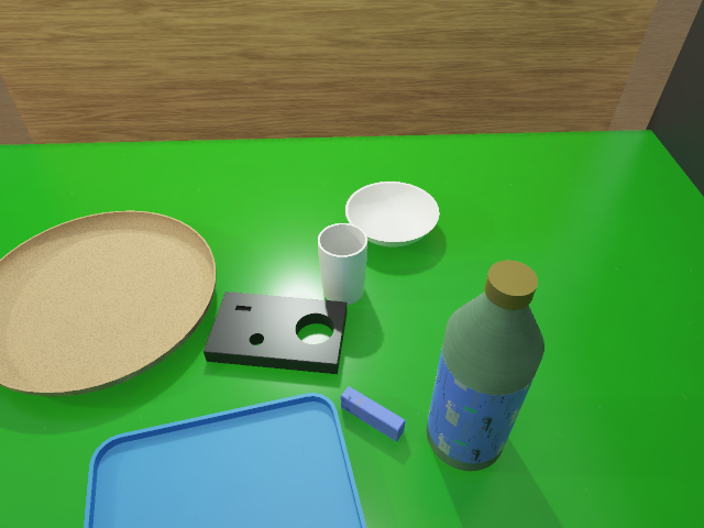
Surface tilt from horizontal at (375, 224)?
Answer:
0 degrees
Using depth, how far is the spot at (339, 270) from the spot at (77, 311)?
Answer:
0.277 m
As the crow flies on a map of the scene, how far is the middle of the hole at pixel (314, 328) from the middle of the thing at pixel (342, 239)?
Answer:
0.071 m
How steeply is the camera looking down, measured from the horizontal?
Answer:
45 degrees
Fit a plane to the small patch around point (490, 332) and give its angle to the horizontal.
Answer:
62 degrees
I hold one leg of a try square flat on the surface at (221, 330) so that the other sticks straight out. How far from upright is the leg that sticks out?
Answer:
0 degrees
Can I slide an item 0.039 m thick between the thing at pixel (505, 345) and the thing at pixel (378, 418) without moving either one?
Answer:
no
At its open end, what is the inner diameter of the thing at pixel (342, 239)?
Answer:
0.045 m
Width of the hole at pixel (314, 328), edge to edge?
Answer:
0.038 m
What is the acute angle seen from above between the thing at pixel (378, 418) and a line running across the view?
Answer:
34 degrees
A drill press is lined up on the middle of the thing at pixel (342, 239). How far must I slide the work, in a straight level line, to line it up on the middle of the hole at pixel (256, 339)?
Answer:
0.115 m
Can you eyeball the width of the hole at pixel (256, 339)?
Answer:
0.015 m
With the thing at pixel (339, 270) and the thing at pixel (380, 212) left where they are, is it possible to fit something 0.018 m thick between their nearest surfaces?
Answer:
yes
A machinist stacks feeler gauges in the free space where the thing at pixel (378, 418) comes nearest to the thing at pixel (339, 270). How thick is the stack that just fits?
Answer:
0.110 m
